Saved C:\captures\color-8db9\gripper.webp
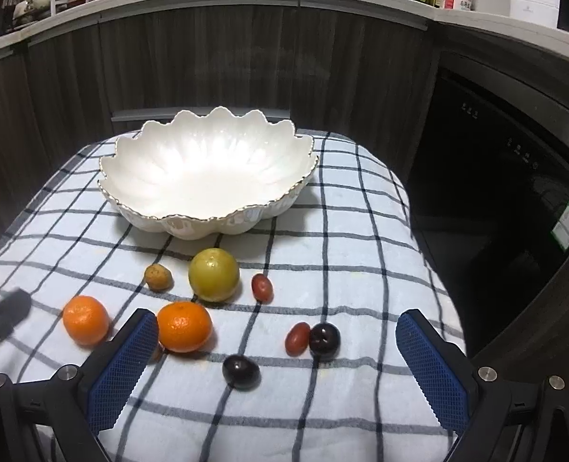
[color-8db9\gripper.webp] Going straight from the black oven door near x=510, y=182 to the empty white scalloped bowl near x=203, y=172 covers 53.9 cm.
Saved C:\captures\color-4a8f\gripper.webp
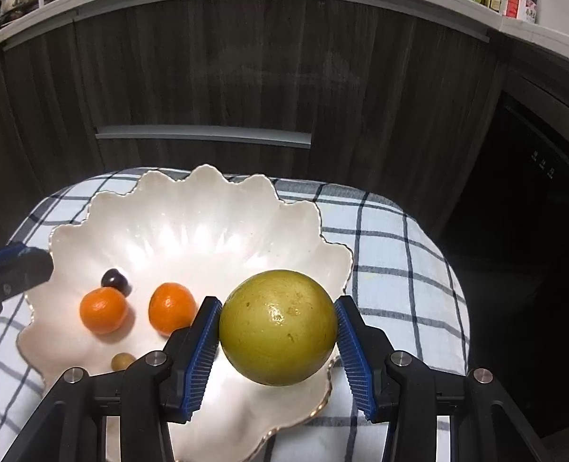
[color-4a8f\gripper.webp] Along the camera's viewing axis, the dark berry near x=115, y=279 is 24.1 cm out.
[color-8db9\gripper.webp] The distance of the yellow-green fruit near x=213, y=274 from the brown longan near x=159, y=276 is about 5.7 cm.
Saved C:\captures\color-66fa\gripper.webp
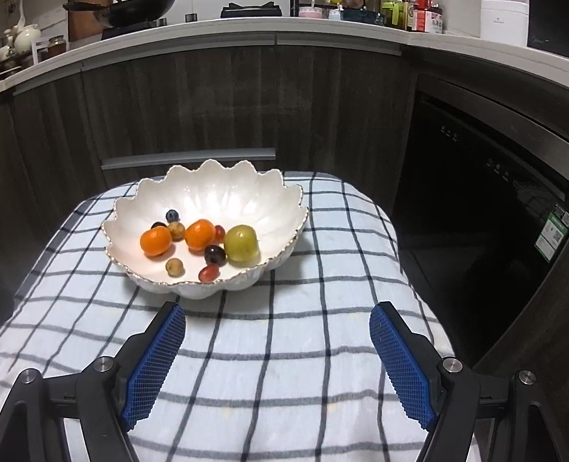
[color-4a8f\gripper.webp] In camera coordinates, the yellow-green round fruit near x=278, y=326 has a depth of 9.3 cm.
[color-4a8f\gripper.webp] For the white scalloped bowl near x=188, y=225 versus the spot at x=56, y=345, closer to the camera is the spot at x=56, y=345.
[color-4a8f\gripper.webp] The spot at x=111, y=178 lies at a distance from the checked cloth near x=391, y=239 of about 40.9 cm.
